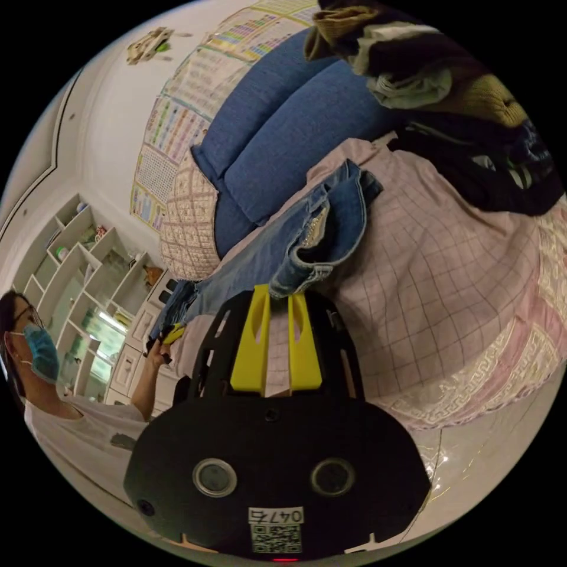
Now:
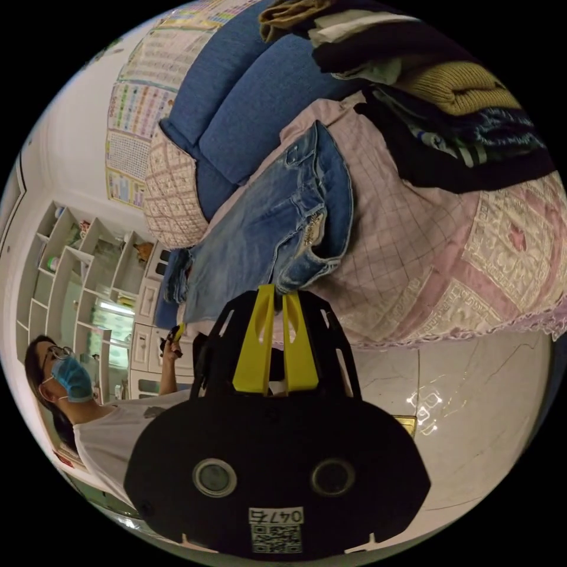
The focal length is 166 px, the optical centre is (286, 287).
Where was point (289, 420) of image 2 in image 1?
on the gripper
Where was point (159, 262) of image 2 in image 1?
[164, 290]
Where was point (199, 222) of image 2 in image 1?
[211, 257]
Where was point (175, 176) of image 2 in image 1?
[196, 205]
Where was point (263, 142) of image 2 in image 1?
[289, 180]
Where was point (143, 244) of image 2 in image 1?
[153, 268]
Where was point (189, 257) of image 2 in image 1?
[194, 291]
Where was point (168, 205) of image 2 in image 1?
[183, 233]
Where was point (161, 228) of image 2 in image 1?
[173, 255]
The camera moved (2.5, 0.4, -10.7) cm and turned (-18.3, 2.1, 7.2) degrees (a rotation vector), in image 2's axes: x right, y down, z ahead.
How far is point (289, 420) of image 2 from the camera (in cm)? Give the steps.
Same point in image 1: it moves with the camera, so can't triangulate
Depth: about 4.3 cm
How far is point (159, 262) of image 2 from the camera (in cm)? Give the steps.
Same point in image 1: (164, 290)
Lens distortion: too large to triangulate
Depth: about 192.5 cm
